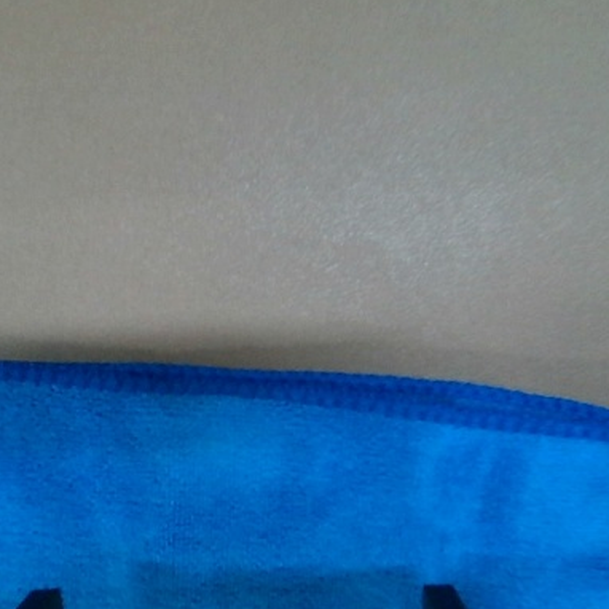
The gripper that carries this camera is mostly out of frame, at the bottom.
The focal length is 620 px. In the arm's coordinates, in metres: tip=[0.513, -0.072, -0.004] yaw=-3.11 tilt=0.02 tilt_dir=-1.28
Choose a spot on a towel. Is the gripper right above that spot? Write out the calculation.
Towel: at (239, 528)
Where the gripper would land: (244, 600)
Gap right in the picture ≈ 0.000 m
Gap up in the picture ≈ 0.021 m
Picture right, in the arm's axes = (cos(yaw), sin(yaw)) = (cos(-3.11), sin(-3.11)) = (-1.000, -0.032)
Picture up, in the arm's axes = (-sin(yaw), cos(yaw)) = (0.032, -1.000)
Move = gap right × picture right + gap up × picture up = 0.000 × (-1.000, -0.032) + 0.021 × (0.032, -1.000) = (0.001, -0.021) m
Goal = tip + move = (0.513, -0.072) + (0.001, -0.021) = (0.514, -0.093) m
Distance to move = √(0.001² + (-0.021)²) = 0.021 m
Lined up (within 0.02 m)? 0.021 ≥ 0.02, so no
